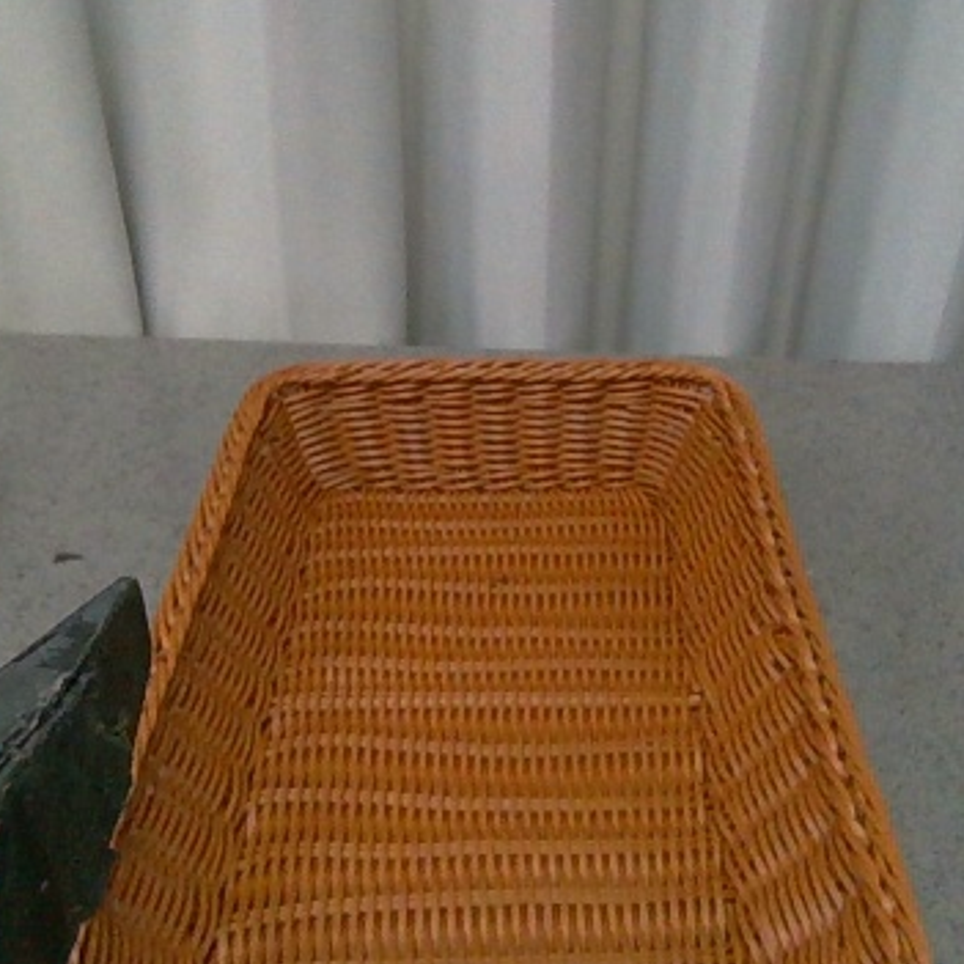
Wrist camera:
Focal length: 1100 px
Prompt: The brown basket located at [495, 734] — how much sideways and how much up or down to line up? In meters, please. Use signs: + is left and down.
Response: [0.006, 0.269]

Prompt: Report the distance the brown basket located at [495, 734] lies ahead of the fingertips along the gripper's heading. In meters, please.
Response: 0.220

